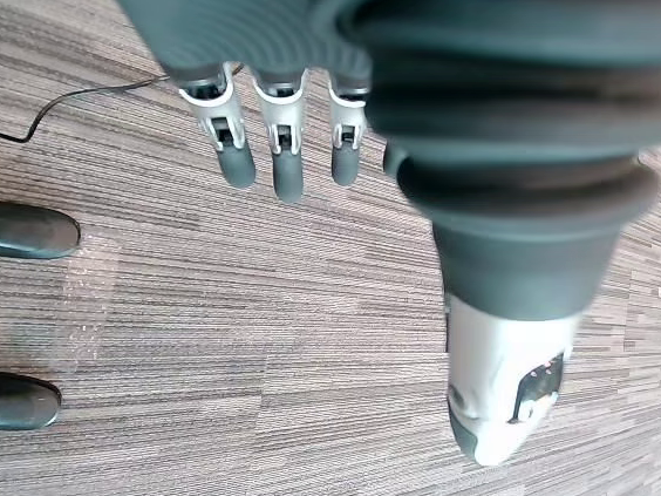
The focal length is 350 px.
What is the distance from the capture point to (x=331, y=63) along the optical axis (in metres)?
0.079

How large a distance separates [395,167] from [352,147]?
0.217 ft

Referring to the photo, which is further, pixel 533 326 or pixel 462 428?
pixel 462 428

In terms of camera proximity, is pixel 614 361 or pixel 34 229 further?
pixel 614 361

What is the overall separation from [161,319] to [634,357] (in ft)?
6.084

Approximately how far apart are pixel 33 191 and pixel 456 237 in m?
0.601

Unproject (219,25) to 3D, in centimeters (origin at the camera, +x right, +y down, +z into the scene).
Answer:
(-2.2, -4.4, 7.3)

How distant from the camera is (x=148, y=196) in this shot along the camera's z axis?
55.7 cm

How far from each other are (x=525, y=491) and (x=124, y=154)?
140.6 centimetres

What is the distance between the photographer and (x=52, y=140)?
1.651 ft

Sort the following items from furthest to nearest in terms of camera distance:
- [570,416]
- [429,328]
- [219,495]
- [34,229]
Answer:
[570,416]
[429,328]
[219,495]
[34,229]

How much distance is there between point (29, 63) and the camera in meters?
0.492

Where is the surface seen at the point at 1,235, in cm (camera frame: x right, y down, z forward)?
(-41.0, -1.6, 46.1)

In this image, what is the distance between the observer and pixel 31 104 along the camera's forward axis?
0.493 m

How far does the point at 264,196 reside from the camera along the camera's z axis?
64.3 cm

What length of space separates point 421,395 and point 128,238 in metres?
0.705

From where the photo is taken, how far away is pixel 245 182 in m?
0.173

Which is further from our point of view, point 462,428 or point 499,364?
point 462,428

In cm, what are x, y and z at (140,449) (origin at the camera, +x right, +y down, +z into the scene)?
(-29.4, 31.2, 55.3)

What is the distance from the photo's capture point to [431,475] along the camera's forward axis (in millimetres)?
861

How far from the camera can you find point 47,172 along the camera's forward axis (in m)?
0.501

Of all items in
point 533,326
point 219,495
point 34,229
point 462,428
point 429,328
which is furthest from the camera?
point 429,328

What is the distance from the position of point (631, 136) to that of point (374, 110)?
0.146 ft
